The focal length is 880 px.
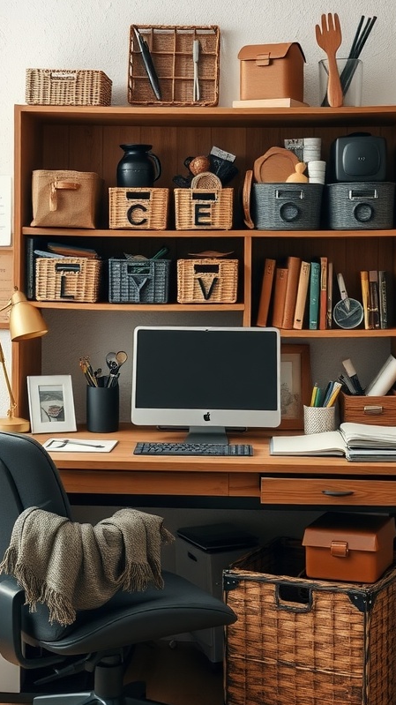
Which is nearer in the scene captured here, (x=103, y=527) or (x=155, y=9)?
(x=103, y=527)

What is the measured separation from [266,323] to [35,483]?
1.16 metres

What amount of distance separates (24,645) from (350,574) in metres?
1.00

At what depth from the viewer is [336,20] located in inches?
113

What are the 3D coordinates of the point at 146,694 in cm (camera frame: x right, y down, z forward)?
(-16, 107, 275)

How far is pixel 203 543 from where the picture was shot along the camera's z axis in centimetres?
291

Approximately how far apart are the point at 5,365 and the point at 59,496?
3.91ft

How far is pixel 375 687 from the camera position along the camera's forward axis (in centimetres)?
250

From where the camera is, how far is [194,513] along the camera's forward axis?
10.5 feet

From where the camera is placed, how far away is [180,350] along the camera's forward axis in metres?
2.85

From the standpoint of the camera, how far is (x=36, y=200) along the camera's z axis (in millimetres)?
2862

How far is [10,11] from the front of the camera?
310 centimetres

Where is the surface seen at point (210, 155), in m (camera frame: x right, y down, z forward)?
(0.04, -0.68, 3.03)

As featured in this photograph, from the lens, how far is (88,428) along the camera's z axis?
2.96m

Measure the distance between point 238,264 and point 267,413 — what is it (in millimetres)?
524

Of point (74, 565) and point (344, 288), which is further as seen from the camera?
point (344, 288)

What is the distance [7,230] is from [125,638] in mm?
1608

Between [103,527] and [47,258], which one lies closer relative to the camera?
[103,527]

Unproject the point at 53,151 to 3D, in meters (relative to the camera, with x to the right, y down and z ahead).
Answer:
(-0.51, -0.72, 3.11)

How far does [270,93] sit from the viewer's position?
2866 mm

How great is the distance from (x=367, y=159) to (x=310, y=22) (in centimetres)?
58
